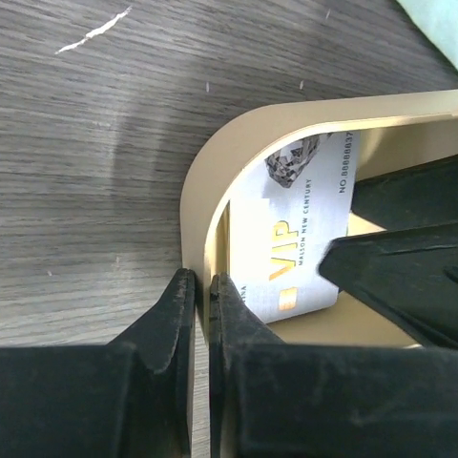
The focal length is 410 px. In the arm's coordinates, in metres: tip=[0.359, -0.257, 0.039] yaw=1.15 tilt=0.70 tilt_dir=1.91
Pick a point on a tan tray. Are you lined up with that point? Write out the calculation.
Tan tray: at (435, 135)
Where the gripper would land if it went straight down: (173, 258)
Error right in the picture ≈ 0.122 m
Error up in the picture ≈ 0.041 m
Picture right, in the arm's axes = (cos(yaw), sin(yaw)) = (cos(1.15), sin(1.15)) = (0.408, 0.913)
Picture up, in the arm's axes = (-sin(yaw), cos(yaw)) = (-0.913, 0.408)
Move = error right * picture right + error up * picture up = 0.122 * (0.408, 0.913) + 0.041 * (-0.913, 0.408) = (0.012, 0.128) m
Target = tip + move = (0.359, -0.257) + (0.012, 0.128) = (0.371, -0.129) m
Distance to move = sqrt(0.012^2 + 0.128^2) = 0.129 m
Lined up (within 0.02 m)? 0.129 >= 0.02, so no
